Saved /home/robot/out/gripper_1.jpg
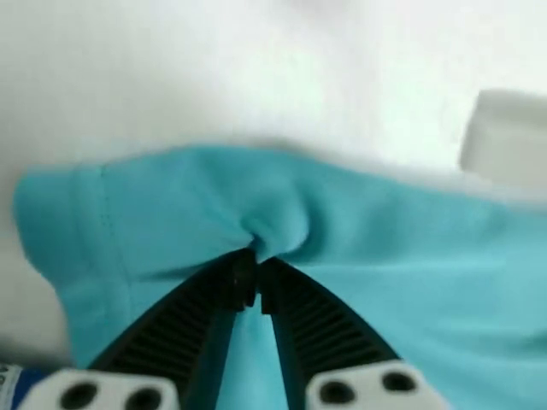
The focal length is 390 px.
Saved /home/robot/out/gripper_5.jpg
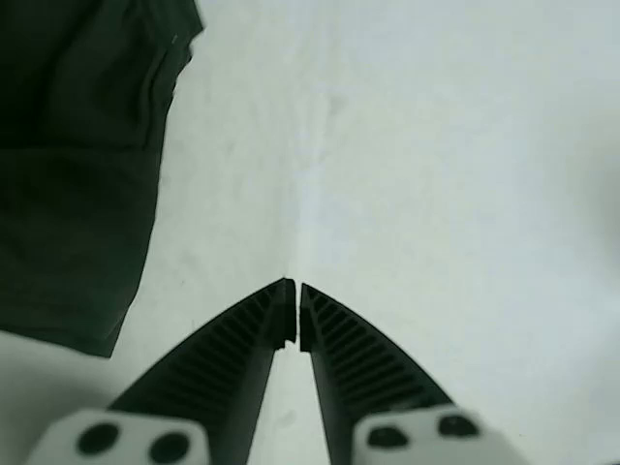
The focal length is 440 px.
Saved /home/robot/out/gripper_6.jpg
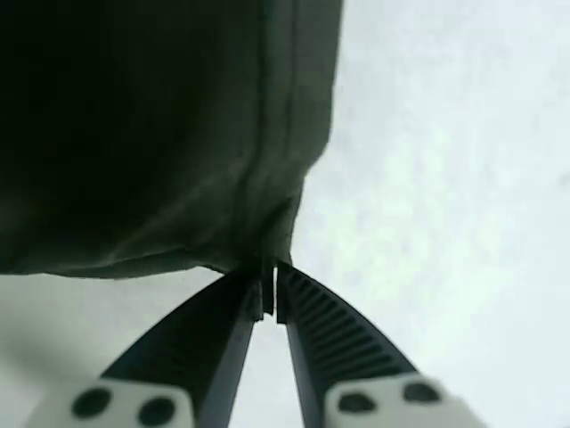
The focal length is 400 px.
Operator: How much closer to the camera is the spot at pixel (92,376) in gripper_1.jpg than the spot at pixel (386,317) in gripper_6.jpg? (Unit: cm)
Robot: 7.9 centimetres.
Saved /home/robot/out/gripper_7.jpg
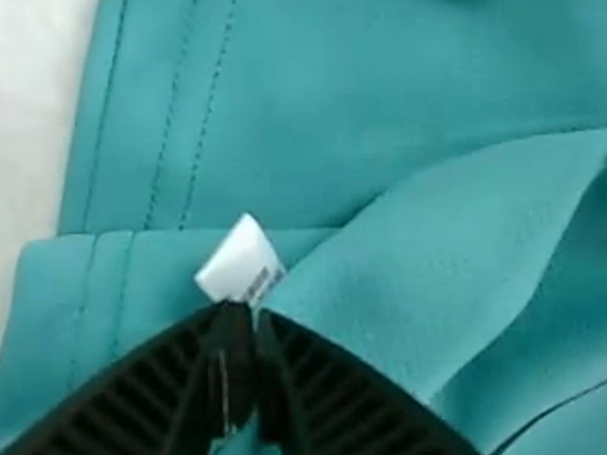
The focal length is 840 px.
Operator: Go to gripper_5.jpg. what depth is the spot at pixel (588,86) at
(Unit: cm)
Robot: 27.2 centimetres.
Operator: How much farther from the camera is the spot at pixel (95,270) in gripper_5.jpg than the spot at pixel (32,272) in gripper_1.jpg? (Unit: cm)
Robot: 8.7 centimetres.
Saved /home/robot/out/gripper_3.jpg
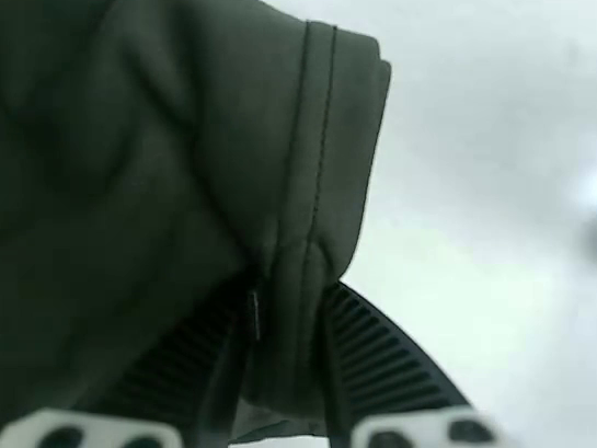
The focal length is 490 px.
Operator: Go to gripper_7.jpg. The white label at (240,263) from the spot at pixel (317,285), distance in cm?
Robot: 2.0 centimetres.
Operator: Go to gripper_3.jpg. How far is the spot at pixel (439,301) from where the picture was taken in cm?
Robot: 18.3 centimetres.
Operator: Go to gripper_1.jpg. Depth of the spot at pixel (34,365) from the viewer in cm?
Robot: 14.9 centimetres.
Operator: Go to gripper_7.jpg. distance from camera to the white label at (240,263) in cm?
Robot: 16.8 centimetres.
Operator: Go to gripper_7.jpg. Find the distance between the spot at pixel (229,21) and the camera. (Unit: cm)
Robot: 16.0 centimetres.
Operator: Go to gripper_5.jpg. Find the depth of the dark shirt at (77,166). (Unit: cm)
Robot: 21.5 centimetres.
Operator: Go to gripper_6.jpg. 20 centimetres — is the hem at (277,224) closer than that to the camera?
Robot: Yep.
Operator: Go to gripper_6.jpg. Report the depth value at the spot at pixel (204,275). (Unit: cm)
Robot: 14.8 centimetres.
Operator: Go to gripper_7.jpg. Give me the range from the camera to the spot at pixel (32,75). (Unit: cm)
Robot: 16.5 centimetres.
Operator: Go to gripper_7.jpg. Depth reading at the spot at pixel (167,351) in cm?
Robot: 11.9 centimetres.
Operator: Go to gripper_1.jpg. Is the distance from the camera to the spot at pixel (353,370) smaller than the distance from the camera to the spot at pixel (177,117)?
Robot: Yep.
